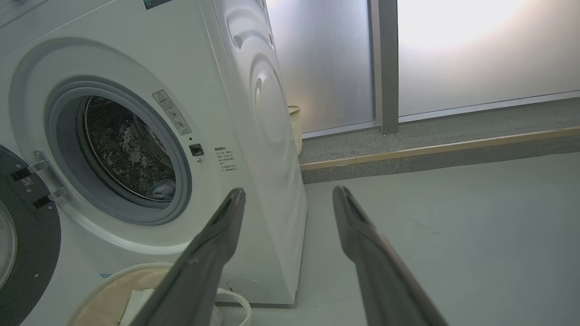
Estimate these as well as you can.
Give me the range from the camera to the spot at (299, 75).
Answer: 1222 millimeters
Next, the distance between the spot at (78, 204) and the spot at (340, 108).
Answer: 1192 millimeters
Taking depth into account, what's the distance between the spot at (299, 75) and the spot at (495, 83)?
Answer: 1049 millimeters
